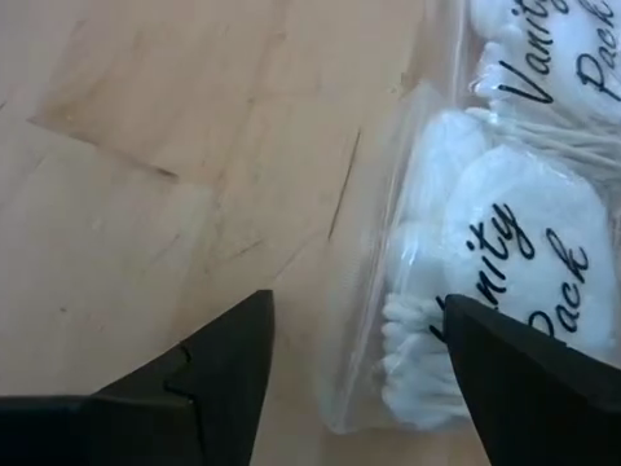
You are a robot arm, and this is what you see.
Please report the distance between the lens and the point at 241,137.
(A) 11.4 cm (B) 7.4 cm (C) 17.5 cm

A

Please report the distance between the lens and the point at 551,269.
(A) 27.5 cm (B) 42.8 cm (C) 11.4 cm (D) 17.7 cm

C

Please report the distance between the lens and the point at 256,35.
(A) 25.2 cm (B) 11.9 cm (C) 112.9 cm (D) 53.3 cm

B

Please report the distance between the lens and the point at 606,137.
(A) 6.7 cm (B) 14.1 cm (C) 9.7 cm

B

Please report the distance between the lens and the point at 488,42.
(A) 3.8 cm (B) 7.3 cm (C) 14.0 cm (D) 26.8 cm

C

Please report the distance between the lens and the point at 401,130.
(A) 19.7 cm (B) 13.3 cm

B

